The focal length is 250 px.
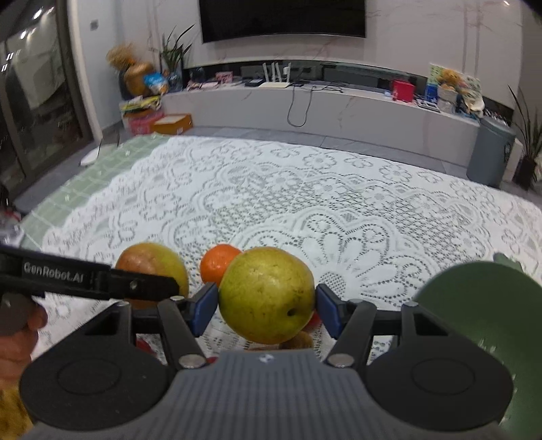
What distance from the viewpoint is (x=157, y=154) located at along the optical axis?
1.723ft

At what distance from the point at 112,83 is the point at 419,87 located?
9.475 feet

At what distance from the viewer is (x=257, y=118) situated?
169.2 centimetres

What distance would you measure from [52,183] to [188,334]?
2.47 m

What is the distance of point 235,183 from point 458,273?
13.11 inches

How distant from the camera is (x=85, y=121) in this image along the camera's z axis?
2080 millimetres

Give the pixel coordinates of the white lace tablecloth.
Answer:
(305, 202)

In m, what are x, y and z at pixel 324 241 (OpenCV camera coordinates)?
(0.066, 0.015, 0.289)

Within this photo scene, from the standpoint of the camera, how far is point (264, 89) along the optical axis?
5.032ft

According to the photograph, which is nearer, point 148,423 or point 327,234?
point 148,423

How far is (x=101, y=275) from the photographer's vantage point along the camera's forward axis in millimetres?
110

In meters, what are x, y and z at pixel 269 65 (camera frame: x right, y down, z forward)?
(0.016, -1.189, 1.594)

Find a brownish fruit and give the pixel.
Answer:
(300,340)

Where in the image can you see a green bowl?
[474,304]

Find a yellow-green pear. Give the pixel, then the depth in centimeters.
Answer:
(267, 292), 12.2 centimeters

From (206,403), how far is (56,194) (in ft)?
2.10

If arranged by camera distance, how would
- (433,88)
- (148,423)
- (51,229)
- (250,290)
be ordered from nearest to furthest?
(148,423) < (250,290) < (51,229) < (433,88)

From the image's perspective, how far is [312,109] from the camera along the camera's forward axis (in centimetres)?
150.3

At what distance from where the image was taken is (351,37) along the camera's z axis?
127.6 cm

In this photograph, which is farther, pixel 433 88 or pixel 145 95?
pixel 145 95

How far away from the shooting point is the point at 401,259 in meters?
0.26
